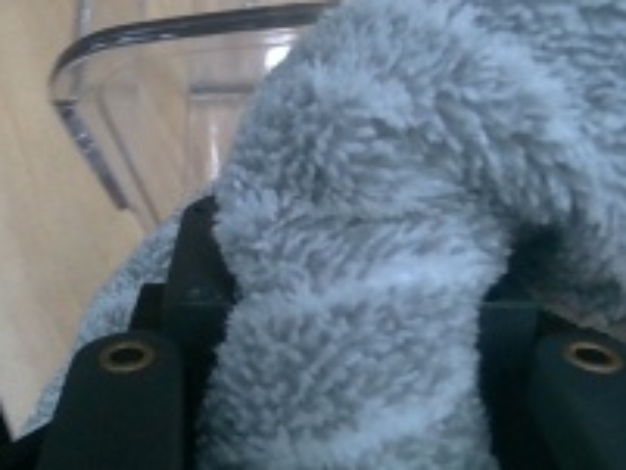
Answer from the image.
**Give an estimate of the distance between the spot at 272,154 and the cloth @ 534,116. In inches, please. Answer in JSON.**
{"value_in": 1.1}

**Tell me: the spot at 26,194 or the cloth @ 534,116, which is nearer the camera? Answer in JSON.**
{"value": "cloth @ 534,116"}

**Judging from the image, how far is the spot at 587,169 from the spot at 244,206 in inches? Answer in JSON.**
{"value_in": 1.5}

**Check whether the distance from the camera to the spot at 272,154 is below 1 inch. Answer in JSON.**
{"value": false}

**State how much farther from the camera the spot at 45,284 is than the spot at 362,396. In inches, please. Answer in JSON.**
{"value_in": 5.9}

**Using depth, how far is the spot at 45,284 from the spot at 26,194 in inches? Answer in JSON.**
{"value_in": 1.4}

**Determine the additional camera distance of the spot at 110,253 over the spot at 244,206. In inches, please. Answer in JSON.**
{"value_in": 5.8}

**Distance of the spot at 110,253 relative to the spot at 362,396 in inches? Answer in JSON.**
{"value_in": 6.8}

